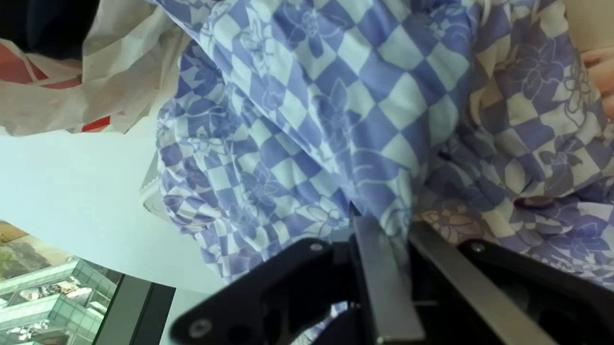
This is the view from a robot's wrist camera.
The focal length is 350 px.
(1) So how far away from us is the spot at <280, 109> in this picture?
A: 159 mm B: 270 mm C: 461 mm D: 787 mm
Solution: A
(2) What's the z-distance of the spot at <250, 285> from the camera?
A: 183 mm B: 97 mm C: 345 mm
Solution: B
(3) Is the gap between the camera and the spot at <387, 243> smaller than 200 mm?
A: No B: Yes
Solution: B
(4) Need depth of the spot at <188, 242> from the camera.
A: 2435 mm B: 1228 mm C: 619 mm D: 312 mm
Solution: C
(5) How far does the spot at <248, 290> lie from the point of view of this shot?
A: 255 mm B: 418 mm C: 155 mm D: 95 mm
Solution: D
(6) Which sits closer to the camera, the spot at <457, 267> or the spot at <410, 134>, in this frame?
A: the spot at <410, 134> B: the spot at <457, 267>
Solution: B
